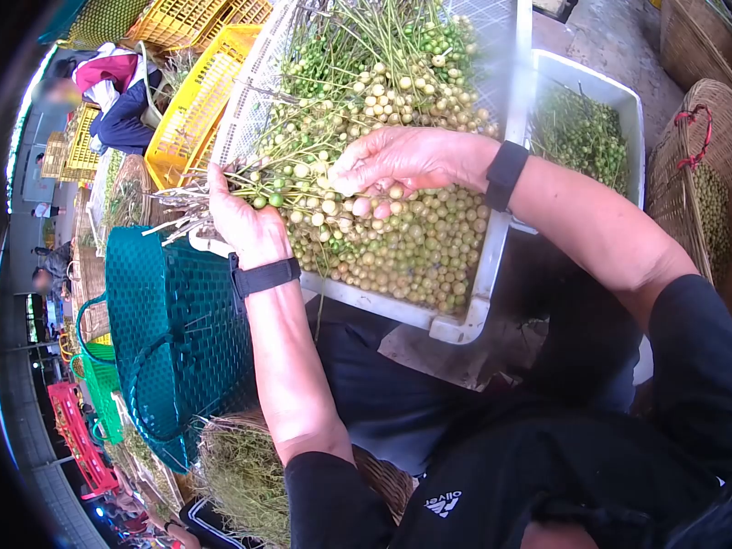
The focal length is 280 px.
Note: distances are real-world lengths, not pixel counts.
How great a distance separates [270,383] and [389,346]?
20.35 inches

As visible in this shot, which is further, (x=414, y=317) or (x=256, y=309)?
(x=414, y=317)

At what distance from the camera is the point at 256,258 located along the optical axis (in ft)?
0.83

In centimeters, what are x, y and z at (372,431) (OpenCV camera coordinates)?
(0.4, 19.7, 31.5)

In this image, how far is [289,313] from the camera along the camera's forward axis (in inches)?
10.61

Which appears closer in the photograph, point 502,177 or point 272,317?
point 502,177

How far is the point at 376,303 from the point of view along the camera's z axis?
0.38m

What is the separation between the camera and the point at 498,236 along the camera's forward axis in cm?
30.9

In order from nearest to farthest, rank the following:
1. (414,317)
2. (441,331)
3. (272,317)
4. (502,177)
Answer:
1. (502,177)
2. (272,317)
3. (441,331)
4. (414,317)

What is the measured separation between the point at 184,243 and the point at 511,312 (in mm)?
754

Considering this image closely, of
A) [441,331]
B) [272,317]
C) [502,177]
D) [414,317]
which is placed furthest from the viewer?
[414,317]

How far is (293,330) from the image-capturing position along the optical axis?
26.8cm

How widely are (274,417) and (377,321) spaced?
257 millimetres

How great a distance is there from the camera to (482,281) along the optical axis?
1.059 feet

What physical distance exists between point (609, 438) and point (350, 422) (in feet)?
1.24

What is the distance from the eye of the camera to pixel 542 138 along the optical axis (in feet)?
1.33

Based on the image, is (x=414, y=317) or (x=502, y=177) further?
(x=414, y=317)

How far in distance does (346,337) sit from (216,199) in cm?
23.9

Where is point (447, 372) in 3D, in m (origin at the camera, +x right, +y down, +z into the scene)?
(0.211, 0.261, 0.692)

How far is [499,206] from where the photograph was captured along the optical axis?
8.81 inches

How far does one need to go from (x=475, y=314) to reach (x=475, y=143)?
0.19 meters

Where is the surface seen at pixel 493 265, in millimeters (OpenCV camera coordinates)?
(153, -10, 315)

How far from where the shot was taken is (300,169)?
28.7 cm
